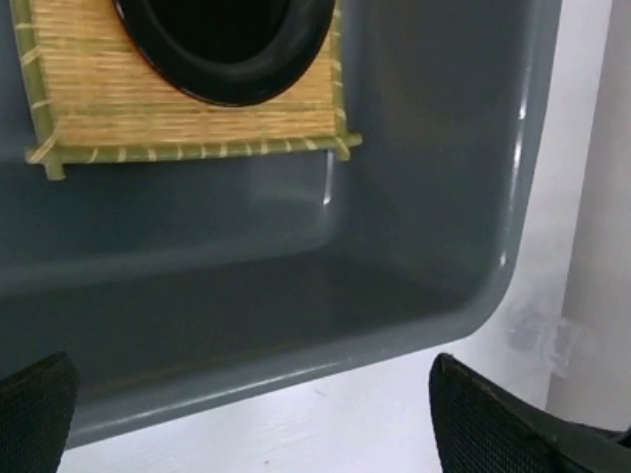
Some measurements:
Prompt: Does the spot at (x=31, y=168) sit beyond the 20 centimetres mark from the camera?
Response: Yes.

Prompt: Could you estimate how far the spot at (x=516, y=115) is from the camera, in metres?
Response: Roughly 0.362 metres.

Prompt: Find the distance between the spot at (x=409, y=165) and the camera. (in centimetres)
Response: Around 42.1 centimetres.

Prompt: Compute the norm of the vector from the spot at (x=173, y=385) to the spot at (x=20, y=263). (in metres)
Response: About 0.138 metres, straight-line.

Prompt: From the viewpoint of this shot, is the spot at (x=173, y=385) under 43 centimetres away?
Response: Yes.

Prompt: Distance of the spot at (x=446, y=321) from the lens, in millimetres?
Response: Depth: 359 millimetres.

